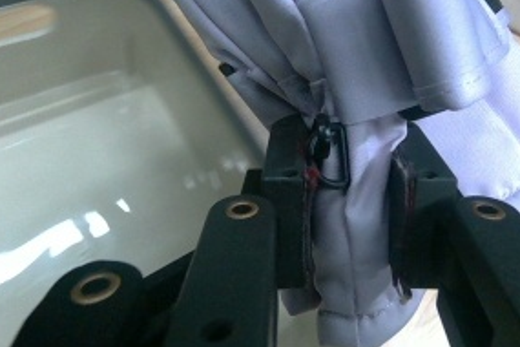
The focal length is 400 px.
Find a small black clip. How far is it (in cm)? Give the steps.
Pixel: (327, 130)
Edges: (328, 115), (328, 187)
Size in pixels = 187 - 115 = 72 px
Real size ≈ 1.6 cm
Depth = focal length × real size / size in pixels = 400 × 1.6 / 72 = 8.9 cm
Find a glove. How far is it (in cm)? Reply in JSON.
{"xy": [349, 26], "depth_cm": 8.0}
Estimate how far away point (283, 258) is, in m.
0.079
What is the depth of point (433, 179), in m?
0.076
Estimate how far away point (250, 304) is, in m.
0.052
